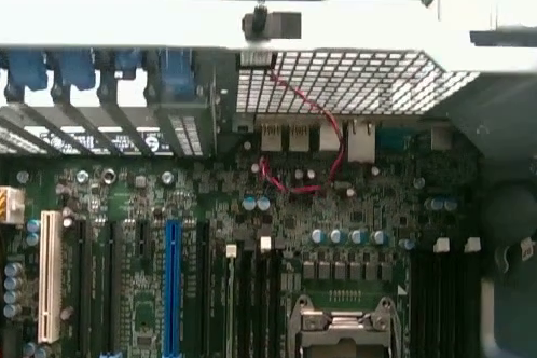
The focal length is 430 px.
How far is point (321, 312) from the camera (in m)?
0.286
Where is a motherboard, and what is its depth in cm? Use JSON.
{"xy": [214, 288], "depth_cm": 29.1}
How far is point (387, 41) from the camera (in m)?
0.141
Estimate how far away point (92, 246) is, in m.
0.293
